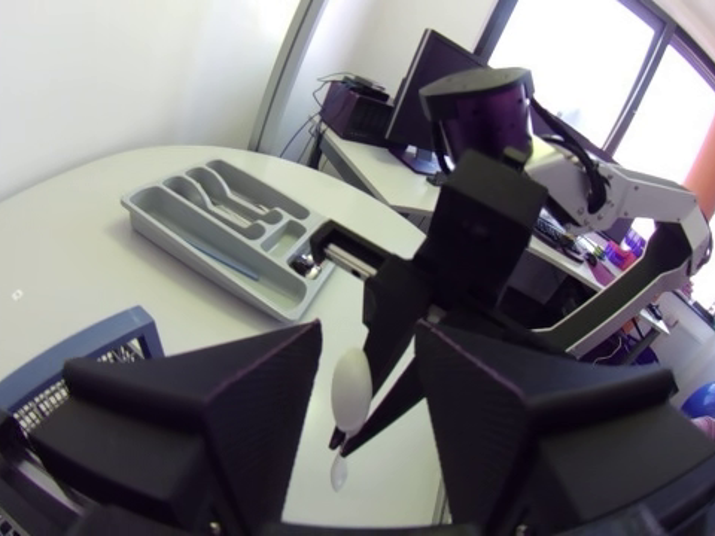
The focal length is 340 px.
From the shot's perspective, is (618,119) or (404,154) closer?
(404,154)

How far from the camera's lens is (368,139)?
1.353 metres

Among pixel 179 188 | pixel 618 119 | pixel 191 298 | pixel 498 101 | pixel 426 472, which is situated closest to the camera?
pixel 498 101

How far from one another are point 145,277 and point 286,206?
0.333m

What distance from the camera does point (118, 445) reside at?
0.113ft

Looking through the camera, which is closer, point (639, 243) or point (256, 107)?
point (256, 107)

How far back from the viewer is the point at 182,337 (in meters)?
0.392

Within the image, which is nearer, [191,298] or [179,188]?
[191,298]

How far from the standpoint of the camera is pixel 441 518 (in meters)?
0.311

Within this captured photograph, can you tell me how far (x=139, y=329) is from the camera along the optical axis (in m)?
0.167

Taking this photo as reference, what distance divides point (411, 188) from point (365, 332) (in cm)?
75.6

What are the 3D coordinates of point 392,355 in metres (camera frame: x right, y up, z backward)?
(0.017, -0.043, -0.160)

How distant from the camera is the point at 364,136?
133.4 centimetres

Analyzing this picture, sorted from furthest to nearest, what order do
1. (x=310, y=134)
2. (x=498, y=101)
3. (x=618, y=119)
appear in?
(x=618, y=119), (x=310, y=134), (x=498, y=101)

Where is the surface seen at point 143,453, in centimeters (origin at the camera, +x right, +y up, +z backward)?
(-2.9, -2.6, -3.4)

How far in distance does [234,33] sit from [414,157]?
3.081 ft

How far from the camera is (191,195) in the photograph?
0.577m

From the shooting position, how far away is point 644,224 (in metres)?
1.660

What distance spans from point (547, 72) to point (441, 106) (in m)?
2.308

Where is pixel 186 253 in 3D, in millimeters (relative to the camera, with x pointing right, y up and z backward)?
(-252, 17, -455)

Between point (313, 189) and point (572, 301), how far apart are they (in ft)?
5.340

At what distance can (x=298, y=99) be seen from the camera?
142.0cm

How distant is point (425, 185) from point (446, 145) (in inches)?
43.86
